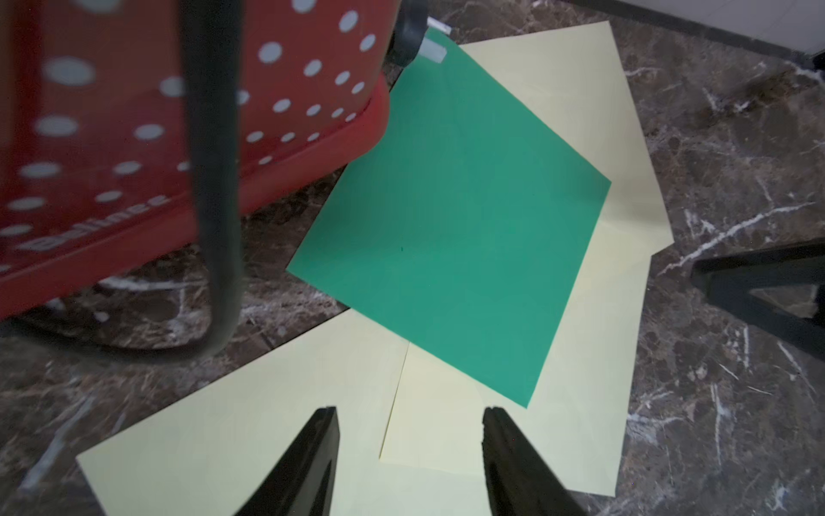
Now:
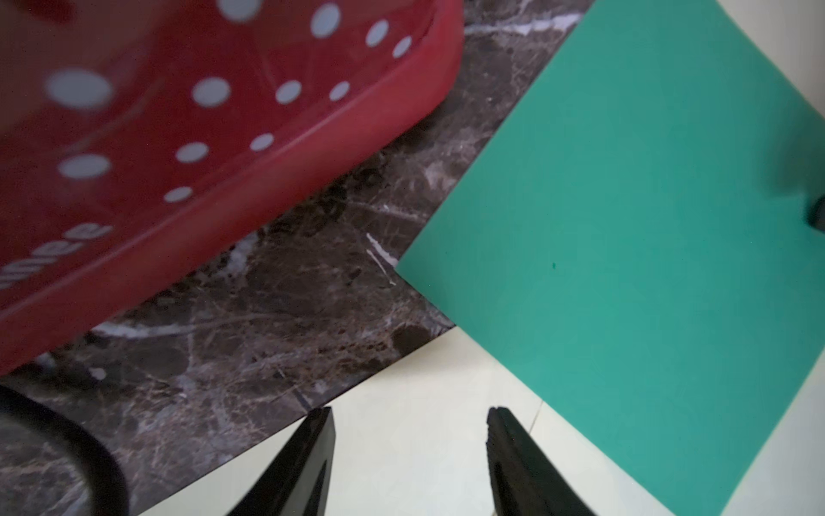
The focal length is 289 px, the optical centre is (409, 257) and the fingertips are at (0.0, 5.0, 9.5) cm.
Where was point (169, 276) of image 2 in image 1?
[180, 240]
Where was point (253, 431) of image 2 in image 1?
[227, 363]
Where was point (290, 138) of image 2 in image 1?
[280, 160]
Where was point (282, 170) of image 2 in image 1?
[271, 178]
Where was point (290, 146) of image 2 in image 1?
[278, 164]
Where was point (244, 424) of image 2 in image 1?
[220, 358]
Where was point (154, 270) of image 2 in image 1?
[176, 234]
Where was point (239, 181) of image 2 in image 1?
[245, 182]
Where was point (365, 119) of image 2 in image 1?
[325, 153]
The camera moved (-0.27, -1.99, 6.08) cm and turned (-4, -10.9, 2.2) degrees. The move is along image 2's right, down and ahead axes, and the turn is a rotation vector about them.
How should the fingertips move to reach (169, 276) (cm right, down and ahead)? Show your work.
In image 1: (180, 240)
Lens distortion: small
With the camera's turn undone = (180, 240) rotated by (4, 10.9, -2.2) degrees = (257, 230)
Disparity in x = 257 − 169 = 88 px
Pixels from centre = 257 − 409 = -152 px
Depth = (focal length × move right − pixels from centre × move ahead) / disparity = (289 × (-0.27) − (-152) × 6.08) / 88 = (-78.03 − (-924.16)) / 88 = 846.13 / 88 = 9.6 cm
Right of the camera = (x − centre x) × depth / focal length = (169 − 409) × 9.6 / 289 = -8.0 cm
Down from the camera = (y − centre y) × depth / focal length = (276 − 257) × 9.6 / 289 = 0.6 cm
From the fingertips = (right, down, depth) − fingertips = (-8.0, 0.6, 9.6) − (0.0, 5.0, 9.5) = (-8.0, -4.4, 0.1) cm
Between the fingers? no
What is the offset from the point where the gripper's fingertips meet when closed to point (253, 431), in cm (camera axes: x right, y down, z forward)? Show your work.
In image 1: (227, 363)
Lens distortion: small
With the camera's turn undone = (227, 363) rotated by (4, 10.9, -2.2) degrees = (303, 337)
Disparity in y = 337 − 431 = -94 px
Pixels from centre = 337 − 257 = 80 px
Depth = (focal length × move down − pixels from centre × move ahead) / disparity = (289 × (-1.99) − 80 × 6.08) / (-94) = (-575.11 − 486.4) / (-94) = -1061.51 / (-94) = 11.3 cm
Right of the camera ≈ -6.1 cm
Down from the camera ≈ 6.4 cm
From the fingertips = (right, down, depth) − fingertips = (-6.1, 6.4, 11.3) − (0.0, 5.0, 9.5) = (-6.1, 1.4, 1.8) cm
Between the fingers? no
